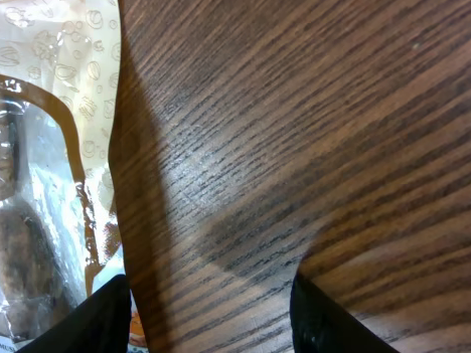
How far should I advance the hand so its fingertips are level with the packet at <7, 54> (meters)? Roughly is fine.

0.03

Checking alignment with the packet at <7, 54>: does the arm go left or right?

left

